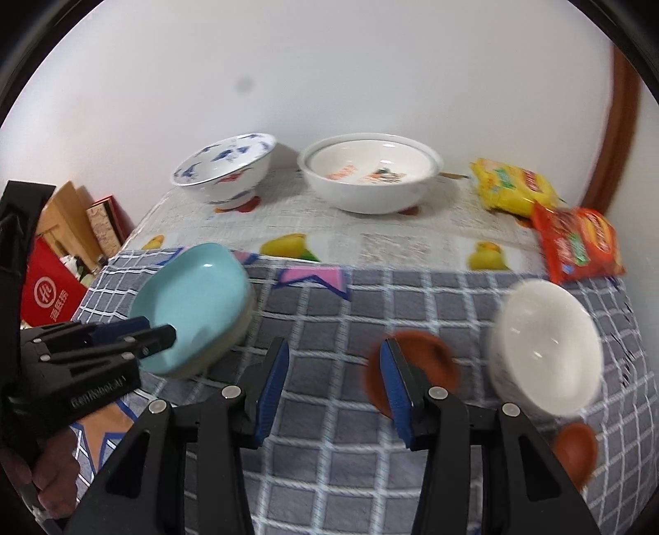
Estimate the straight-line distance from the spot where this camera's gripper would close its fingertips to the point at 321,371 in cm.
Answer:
8.2

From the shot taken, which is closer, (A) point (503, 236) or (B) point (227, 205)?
(A) point (503, 236)

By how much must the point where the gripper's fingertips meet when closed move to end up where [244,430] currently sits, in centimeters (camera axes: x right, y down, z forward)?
(-2.8, 0.8, -6.6)

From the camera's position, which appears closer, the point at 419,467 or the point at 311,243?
the point at 419,467

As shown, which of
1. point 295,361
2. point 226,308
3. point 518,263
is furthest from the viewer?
point 518,263

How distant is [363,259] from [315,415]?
0.17 metres

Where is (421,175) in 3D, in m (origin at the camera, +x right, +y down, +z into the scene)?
(0.127, -0.154, 0.336)

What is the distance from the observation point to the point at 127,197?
1.707ft

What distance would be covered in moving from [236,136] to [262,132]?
0.05 meters

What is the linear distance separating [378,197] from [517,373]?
227 millimetres

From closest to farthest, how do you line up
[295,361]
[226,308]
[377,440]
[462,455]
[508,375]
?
[462,455]
[508,375]
[377,440]
[295,361]
[226,308]

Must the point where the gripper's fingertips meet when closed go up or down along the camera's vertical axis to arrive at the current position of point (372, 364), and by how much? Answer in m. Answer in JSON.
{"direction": "down", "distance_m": 0.026}

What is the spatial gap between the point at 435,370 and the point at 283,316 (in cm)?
14.7

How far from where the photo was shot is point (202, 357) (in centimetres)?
18.3

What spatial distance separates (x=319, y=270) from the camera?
10.79 inches

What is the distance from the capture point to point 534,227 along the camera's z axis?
307 millimetres

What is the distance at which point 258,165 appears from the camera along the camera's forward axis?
32.5cm

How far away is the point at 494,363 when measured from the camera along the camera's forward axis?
153 millimetres

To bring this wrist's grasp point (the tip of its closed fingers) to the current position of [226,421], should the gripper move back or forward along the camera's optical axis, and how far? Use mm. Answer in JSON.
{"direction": "back", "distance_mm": 68}

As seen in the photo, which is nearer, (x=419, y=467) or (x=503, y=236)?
(x=419, y=467)

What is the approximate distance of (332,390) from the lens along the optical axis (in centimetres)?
19.1

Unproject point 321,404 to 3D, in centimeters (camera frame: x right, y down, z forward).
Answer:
(-1.0, 9.7, 18.3)

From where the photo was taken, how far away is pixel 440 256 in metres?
0.27

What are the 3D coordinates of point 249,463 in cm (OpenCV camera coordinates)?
(-6.6, 14.1, 15.1)

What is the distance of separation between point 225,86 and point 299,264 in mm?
369

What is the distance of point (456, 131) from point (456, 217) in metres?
0.18

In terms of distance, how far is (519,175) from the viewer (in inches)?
12.18
